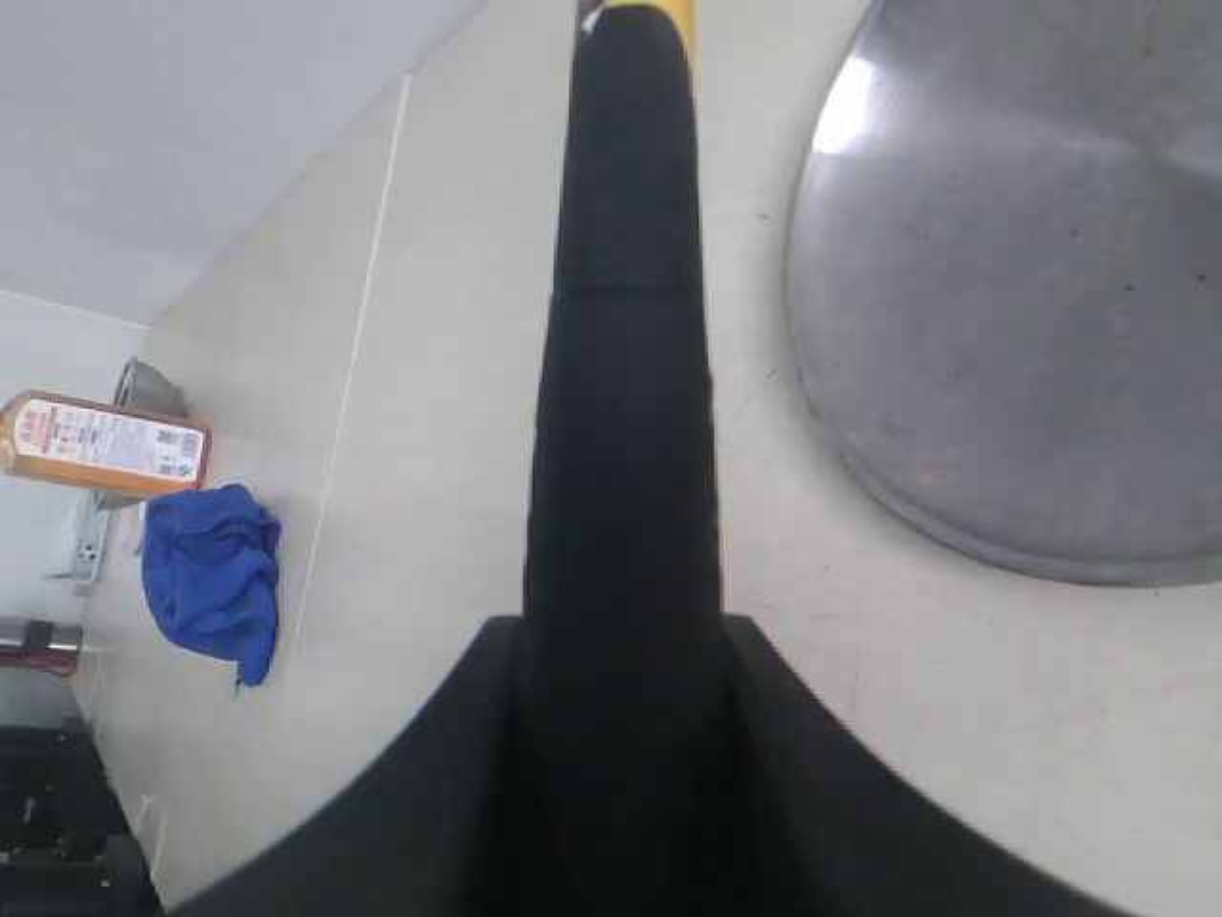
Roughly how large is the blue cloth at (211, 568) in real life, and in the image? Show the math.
True size ≈ 13.4 cm
Opposite edges: (209, 653), (213, 491)
Apparent size = √((213 − 209)² + (653 − 491)²) = 162 px
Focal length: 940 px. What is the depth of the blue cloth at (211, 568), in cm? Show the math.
Depth = focal length × true size ÷ apparent size = 940 × 13.4 ÷ 162 = 77.8 cm
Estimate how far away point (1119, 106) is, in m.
0.23
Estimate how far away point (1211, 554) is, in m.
0.18
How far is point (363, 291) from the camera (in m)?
0.72
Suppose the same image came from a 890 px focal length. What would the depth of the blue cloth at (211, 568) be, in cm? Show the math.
Depth = focal length × true size ÷ apparent size = 890 × 13.4 ÷ 162 = 73.6 cm
